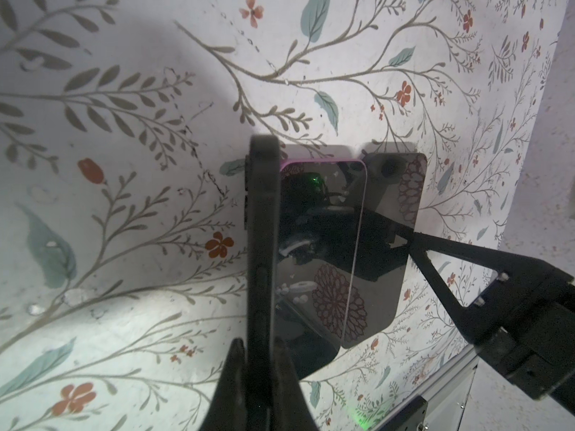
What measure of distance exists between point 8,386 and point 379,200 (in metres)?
0.208

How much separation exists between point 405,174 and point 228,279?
0.145m

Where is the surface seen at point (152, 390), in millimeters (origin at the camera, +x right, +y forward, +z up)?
(-69, 117, -85)

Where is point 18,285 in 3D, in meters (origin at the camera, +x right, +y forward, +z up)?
(-0.097, 0.076, -0.024)

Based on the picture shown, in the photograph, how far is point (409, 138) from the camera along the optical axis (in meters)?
0.199

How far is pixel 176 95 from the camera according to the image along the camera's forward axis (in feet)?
0.309

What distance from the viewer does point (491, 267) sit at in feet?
0.625

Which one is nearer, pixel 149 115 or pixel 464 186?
pixel 149 115

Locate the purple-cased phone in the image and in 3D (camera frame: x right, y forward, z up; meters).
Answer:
[323,261], at (0.021, 0.158, -0.027)

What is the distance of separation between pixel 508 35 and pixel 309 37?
245 millimetres

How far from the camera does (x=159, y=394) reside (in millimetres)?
120

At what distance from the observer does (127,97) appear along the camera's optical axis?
0.084 m

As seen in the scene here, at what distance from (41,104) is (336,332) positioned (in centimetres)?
20.4

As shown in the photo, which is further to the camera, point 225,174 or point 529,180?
point 529,180

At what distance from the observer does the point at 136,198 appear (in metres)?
0.093

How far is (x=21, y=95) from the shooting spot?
0.067 meters

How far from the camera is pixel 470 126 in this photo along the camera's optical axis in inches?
10.05

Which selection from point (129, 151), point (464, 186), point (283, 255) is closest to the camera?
point (129, 151)
